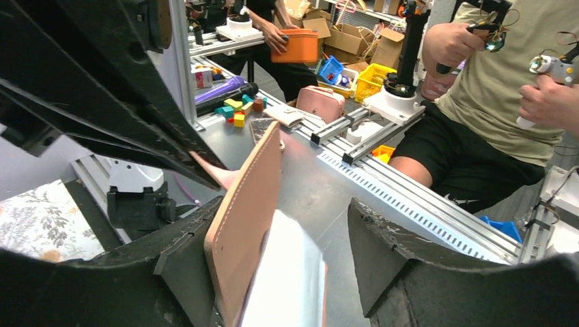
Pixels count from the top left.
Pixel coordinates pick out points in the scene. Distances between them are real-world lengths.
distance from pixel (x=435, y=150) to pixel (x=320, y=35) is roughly 245.2 centimetres
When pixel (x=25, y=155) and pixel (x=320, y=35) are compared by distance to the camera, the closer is pixel (x=25, y=155).
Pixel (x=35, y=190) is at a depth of 58.9 centimetres.
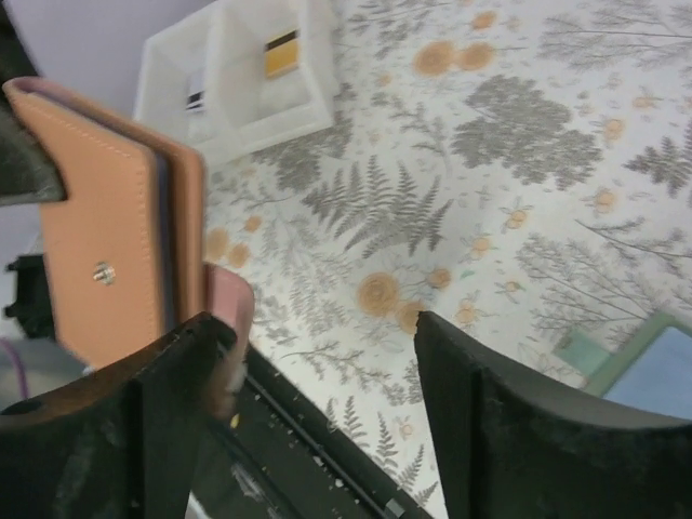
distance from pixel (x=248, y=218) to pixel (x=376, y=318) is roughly 19.7 centimetres
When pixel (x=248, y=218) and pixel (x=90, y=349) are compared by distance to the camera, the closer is pixel (x=90, y=349).
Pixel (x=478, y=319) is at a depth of 37.4 centimetres.
